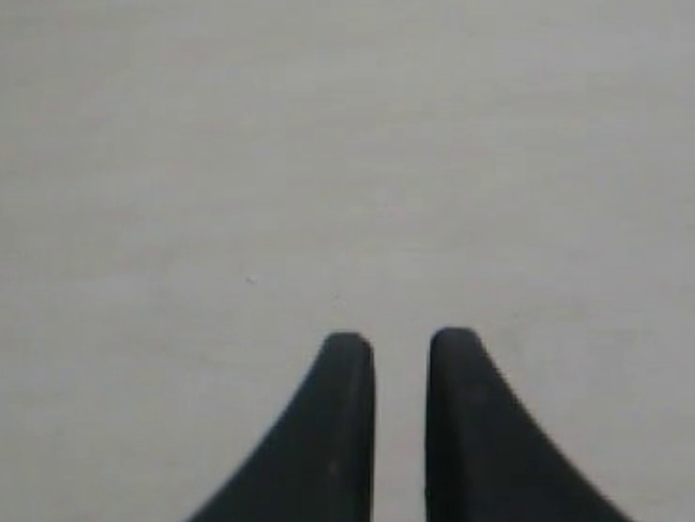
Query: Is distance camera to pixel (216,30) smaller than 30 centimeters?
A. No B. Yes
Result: A. No
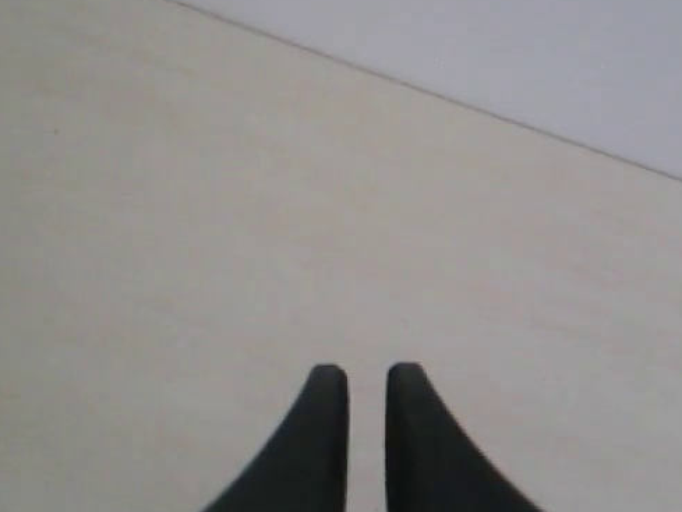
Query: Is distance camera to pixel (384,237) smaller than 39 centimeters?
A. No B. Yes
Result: A. No
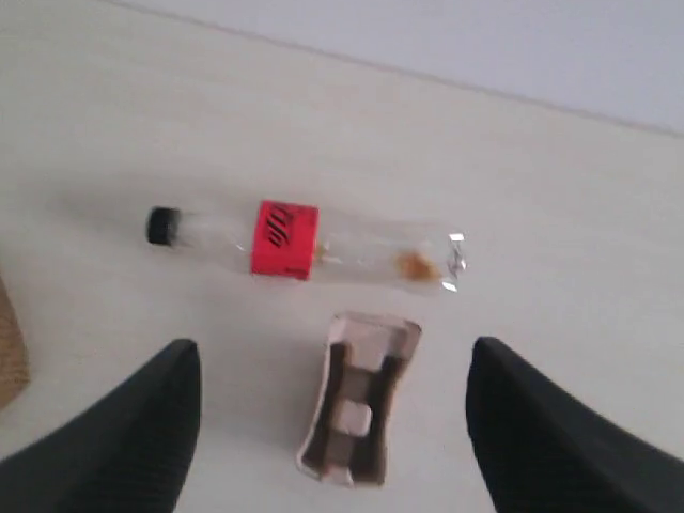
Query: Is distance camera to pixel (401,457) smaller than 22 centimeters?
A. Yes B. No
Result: B. No
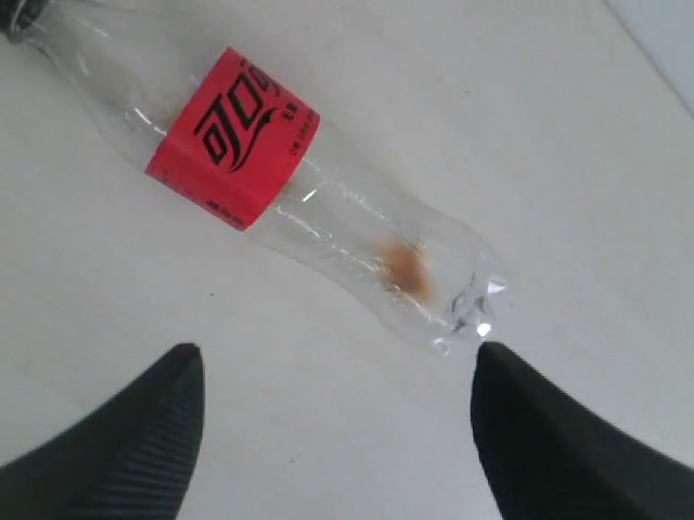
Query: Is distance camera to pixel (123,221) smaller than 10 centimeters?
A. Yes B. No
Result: B. No
